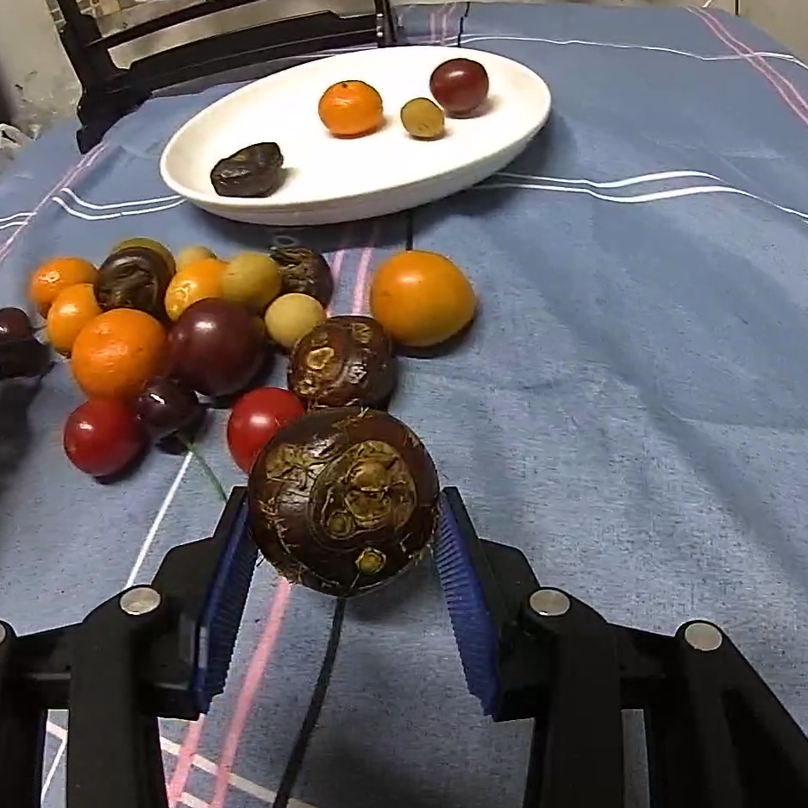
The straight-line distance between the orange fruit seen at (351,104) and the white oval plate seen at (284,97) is 104 millimetres.
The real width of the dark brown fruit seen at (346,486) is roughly 41 millimetres.
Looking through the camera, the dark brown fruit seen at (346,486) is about 104 millimetres away.
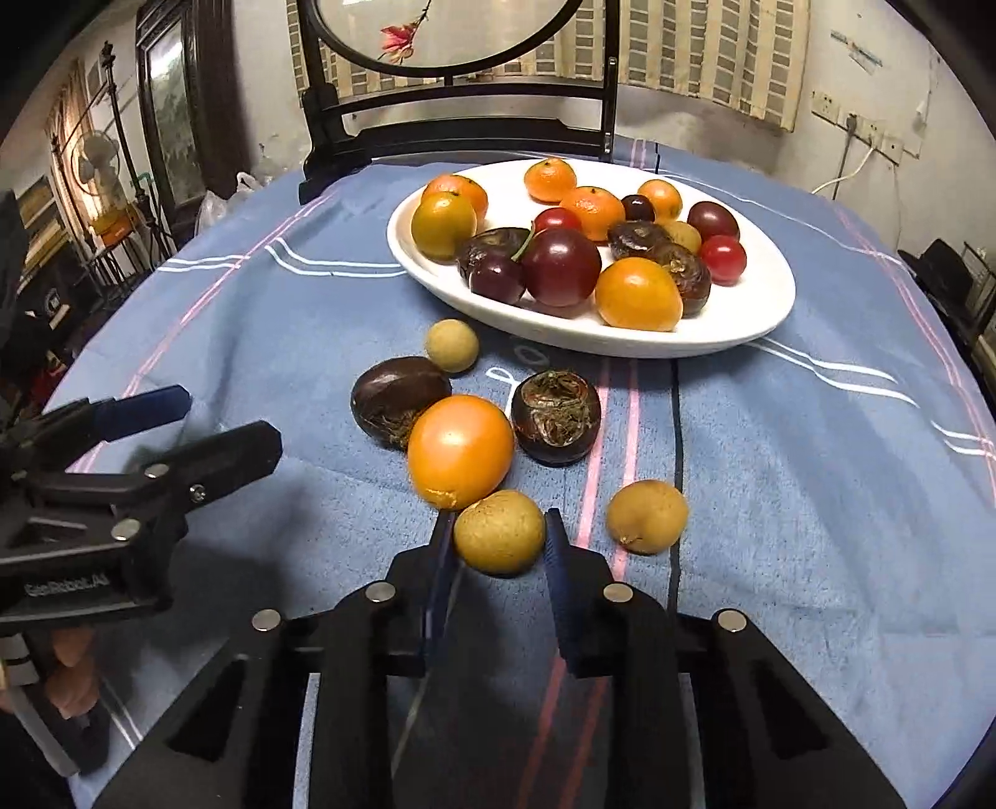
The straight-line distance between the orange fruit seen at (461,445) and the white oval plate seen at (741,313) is 173 millimetres.
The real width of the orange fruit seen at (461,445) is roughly 34 millimetres.
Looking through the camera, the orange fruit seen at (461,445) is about 117 millimetres away.
